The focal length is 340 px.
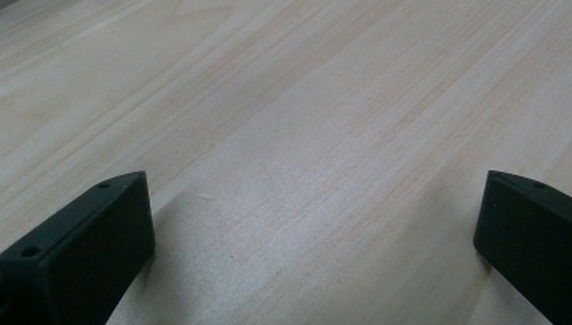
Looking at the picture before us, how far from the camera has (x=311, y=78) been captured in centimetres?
10.2

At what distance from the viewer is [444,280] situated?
0.076m

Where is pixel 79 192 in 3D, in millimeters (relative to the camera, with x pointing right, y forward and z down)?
(-52, 83, 8)

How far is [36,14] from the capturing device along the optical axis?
0.110m

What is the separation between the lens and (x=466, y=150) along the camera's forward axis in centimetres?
9.2

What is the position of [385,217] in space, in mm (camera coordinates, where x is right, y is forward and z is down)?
(24, 83, 13)

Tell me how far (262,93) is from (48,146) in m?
0.060

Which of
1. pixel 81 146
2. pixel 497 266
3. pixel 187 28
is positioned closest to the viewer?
pixel 497 266

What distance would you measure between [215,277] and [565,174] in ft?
0.308

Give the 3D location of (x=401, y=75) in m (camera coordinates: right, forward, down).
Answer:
(0.035, 0.104, -0.027)

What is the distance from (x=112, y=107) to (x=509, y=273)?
0.105 meters

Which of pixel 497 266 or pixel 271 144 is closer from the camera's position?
pixel 497 266

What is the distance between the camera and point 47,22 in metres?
0.109

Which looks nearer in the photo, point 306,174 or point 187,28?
point 306,174

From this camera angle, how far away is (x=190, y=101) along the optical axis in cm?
9.7

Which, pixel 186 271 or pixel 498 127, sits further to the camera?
pixel 498 127

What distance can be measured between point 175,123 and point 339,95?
0.157ft

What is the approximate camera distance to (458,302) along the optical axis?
74 mm

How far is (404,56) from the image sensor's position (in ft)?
0.352

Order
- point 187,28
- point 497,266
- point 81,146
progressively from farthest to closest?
point 187,28, point 81,146, point 497,266

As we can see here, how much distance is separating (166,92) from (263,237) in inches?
2.05

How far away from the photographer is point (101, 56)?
10.3cm

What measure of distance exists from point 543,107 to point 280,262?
8.9cm
